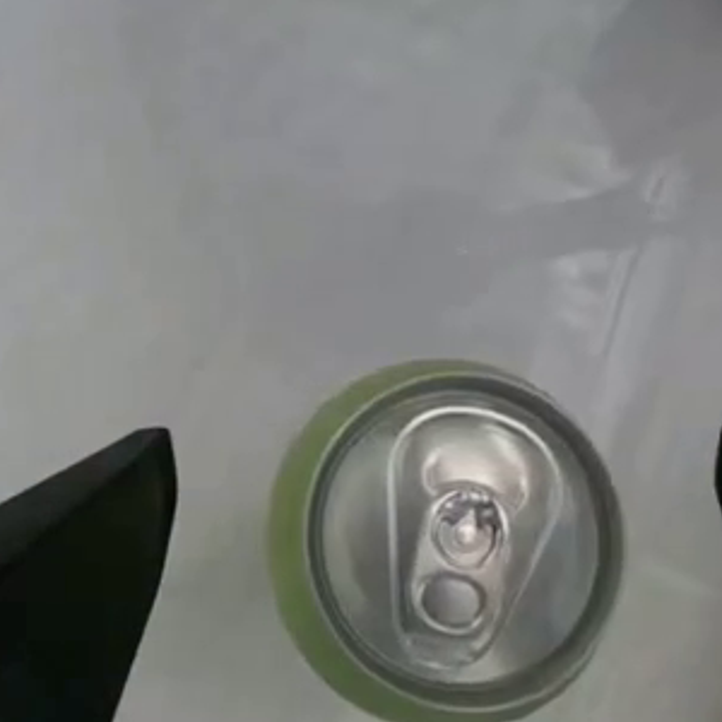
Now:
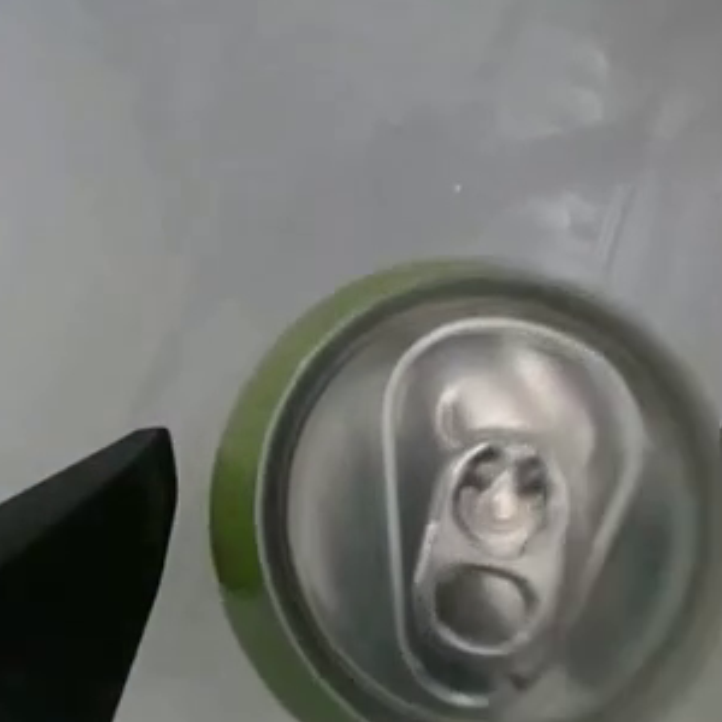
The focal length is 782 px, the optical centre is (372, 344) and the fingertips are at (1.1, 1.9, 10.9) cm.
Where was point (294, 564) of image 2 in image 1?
[327, 571]
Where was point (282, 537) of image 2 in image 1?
[320, 553]
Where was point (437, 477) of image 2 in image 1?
[423, 513]
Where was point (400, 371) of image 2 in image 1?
[400, 440]
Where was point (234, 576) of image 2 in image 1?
[285, 581]
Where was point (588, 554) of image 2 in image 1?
[523, 570]
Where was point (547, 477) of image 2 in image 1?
[497, 516]
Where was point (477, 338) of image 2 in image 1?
[456, 419]
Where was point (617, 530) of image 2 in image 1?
[542, 555]
